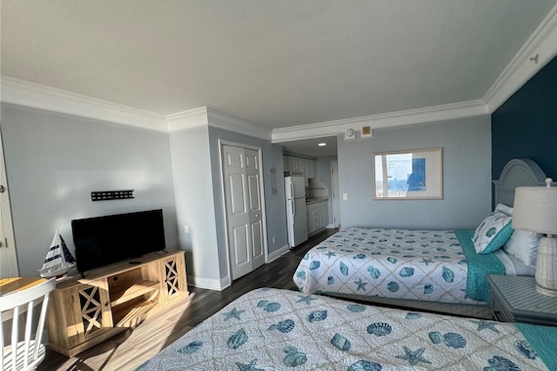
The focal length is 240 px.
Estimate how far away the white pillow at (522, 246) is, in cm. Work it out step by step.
Opposite edges: (503, 246), (537, 253)
Real span: about 27.0 cm
Span in the image = sqrt((537 - 503)^2 + (253 - 246)^2) = 35 px
Distance = focal length * real span / span in the image = 240 * 27.0 / 35 = 185.1 cm
